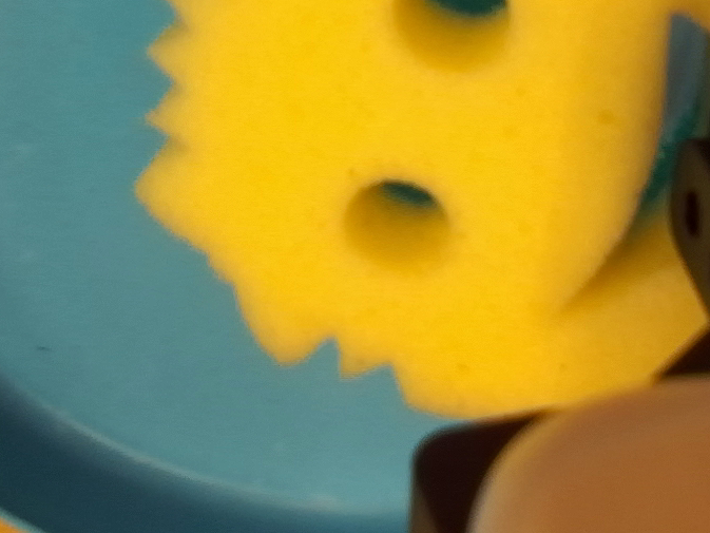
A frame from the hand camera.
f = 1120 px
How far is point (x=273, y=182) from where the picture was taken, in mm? It's about 156 millimeters away.
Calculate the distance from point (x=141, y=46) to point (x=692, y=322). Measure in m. It comes to 0.109 meters.
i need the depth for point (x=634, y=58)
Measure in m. Its depth is about 0.141 meters.
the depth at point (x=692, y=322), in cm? Maybe 16.2 centimeters.
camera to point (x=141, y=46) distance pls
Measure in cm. Roughly 20.5 centimeters from the viewpoint.
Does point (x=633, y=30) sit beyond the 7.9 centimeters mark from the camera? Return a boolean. True
